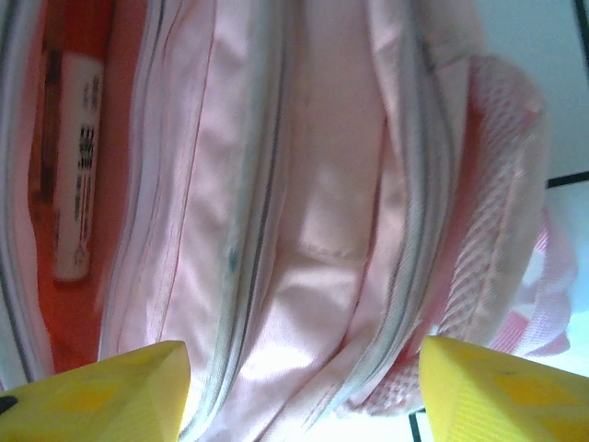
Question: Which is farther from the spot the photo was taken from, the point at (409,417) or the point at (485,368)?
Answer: The point at (409,417).

